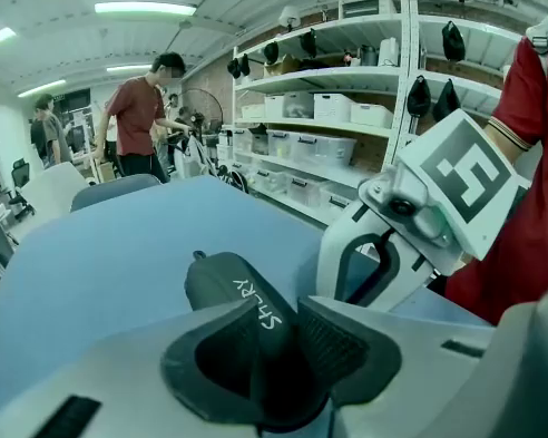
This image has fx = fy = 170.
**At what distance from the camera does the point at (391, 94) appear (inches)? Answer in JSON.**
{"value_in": 42.0}

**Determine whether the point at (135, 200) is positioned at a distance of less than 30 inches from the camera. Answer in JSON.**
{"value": true}

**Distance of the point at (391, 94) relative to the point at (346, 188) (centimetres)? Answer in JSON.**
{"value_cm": 95.3}

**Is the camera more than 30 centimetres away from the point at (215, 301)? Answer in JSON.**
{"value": false}

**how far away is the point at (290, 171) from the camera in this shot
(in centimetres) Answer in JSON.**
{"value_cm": 182.4}

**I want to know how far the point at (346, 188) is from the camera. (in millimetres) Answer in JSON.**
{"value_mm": 1487}

